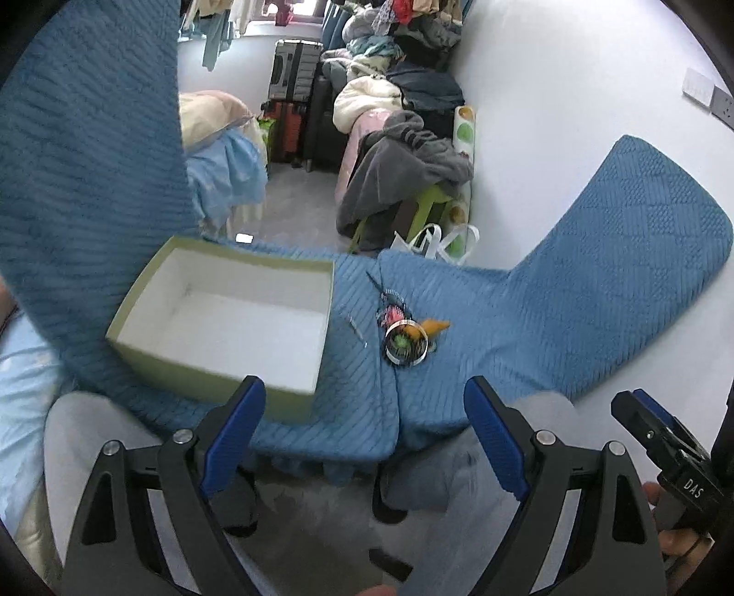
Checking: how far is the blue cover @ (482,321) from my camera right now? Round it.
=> About 20 inches.
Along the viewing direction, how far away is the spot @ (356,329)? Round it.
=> About 17 inches.
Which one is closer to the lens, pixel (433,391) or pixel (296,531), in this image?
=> Pixel (433,391).
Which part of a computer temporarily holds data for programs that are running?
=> RAM
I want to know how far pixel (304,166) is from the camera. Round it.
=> About 64 inches.
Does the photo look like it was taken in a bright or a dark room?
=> A bright room
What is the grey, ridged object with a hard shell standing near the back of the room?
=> A suitcase
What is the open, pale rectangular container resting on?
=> It is resting on a blue quilted cloth.
